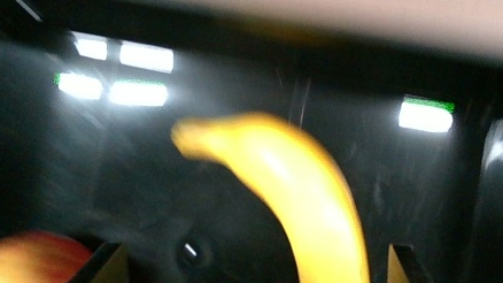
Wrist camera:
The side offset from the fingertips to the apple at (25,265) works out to 4 inches left.
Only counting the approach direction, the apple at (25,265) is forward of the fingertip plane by 1 inch.
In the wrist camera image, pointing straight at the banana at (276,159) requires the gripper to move up.
